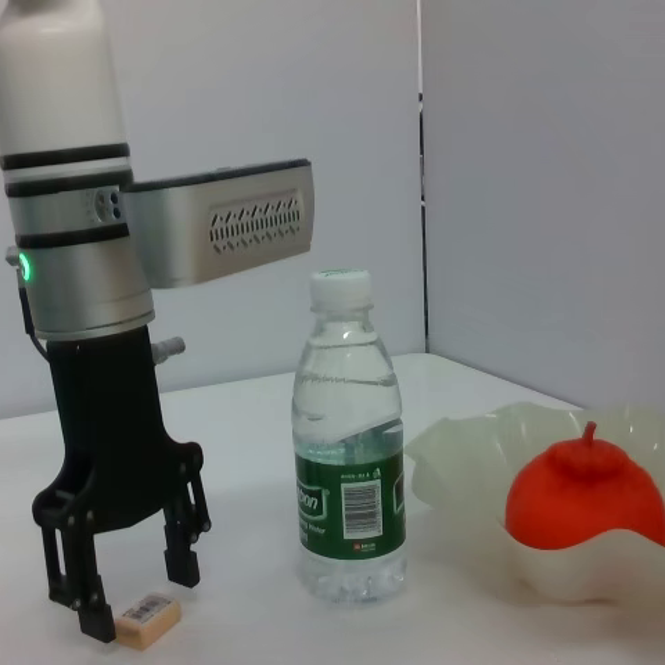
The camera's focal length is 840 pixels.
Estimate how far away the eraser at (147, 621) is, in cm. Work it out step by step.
Real span ≈ 2.2 cm
Endpoints: (136, 604), (158, 637)
Apparent span = √((158 − 136)² + (637 − 604)²) = 40 px
Depth = focal length × real span ÷ apparent span = 840 × 2.2 ÷ 40 = 46.2 cm
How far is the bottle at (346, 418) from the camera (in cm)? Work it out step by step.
Real span ≈ 17.8 cm
Endpoints: (338, 272), (357, 601)
Apparent span = √((357 − 338)² + (601 − 272)²) = 330 px
Depth = focal length × real span ÷ apparent span = 840 × 17.8 ÷ 330 = 45.3 cm
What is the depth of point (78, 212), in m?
0.37
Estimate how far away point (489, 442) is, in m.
0.57
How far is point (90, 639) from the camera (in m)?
0.44
